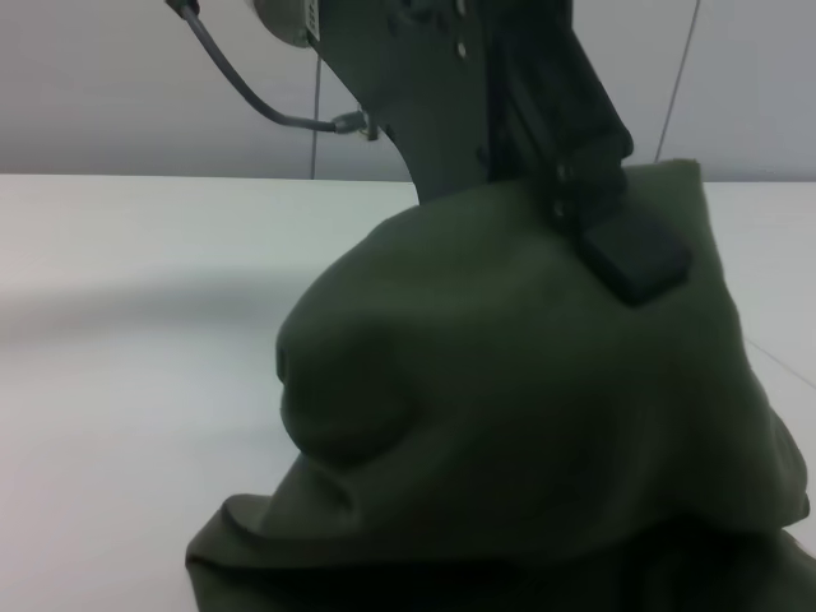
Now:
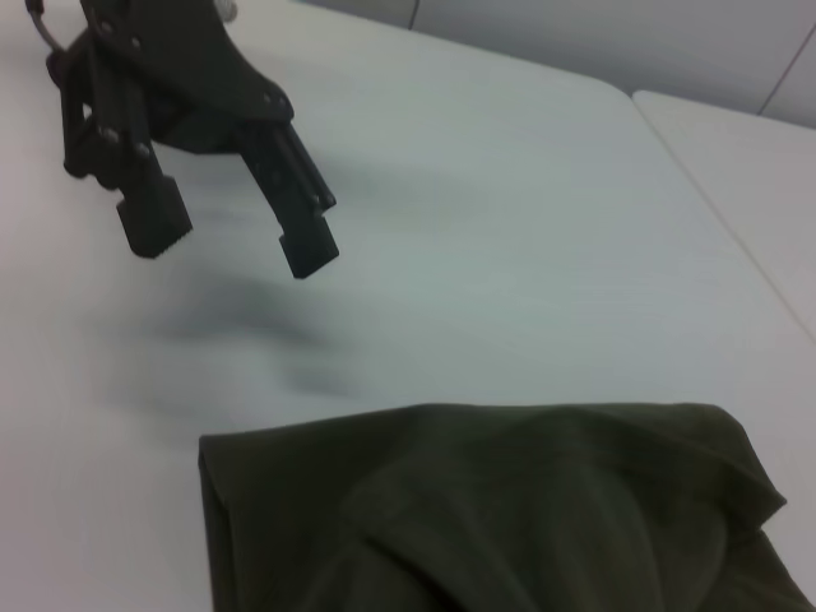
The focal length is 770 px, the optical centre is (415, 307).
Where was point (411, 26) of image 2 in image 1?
[312, 179]
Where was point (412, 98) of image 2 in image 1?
[327, 233]
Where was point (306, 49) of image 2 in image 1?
[216, 214]
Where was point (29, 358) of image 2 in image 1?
out of view
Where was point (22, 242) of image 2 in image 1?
out of view
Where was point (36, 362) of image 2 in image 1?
out of view
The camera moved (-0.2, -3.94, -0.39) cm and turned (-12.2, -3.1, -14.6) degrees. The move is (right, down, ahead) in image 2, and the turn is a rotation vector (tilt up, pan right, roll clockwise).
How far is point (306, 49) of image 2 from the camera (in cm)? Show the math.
Match in image 1: (216, 214)
Lens distortion: small
With the camera's turn undone = (216, 214) rotated by (12.2, 3.1, 14.6) degrees = (302, -1)
Parallax in y = -1 - 49 = -50 px
Pixels from centre = -1 - 307 = -308 px
Depth = (focal length × move down - pixels from centre × move ahead) / parallax = (770 × (-3.94) - (-308) × (-0.39)) / (-50) = (-3033.8 - 120.12) / (-50) = -3153.92 / (-50) = 63.1 cm
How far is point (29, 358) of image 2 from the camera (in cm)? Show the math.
Match in image 1: out of view, so can't triangulate
Depth by eye ≈ 31.4 cm
